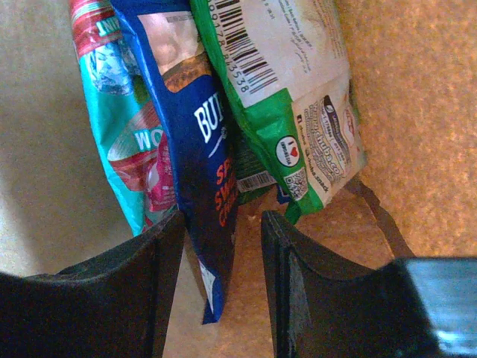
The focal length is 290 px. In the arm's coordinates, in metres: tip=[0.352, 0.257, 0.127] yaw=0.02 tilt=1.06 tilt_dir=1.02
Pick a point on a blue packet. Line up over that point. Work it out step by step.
Blue packet: pixel (159, 31)
Spot straight below the gripper: (206, 212)
Error right in the image ~ -0.035 m
Error up in the image ~ 0.080 m
Image right, in the arm's axes = (cos(yaw), sin(yaw)) = (cos(0.02), sin(0.02)) = (1.000, 0.020)
Image up, in the arm's axes = (-sin(yaw), cos(yaw)) = (-0.020, 1.000)
Move = error right * image right + error up * image up = -0.035 * (1.000, 0.020) + 0.080 * (-0.020, 1.000) = (-0.037, 0.079) m
Target = tip + move = (0.352, 0.257) + (-0.037, 0.079) = (0.315, 0.336) m
Length of the move = sqrt((-0.037)**2 + 0.079**2) = 0.087 m
Lined up to begin with (within 0.02 m)? 0.087 >= 0.02, so no
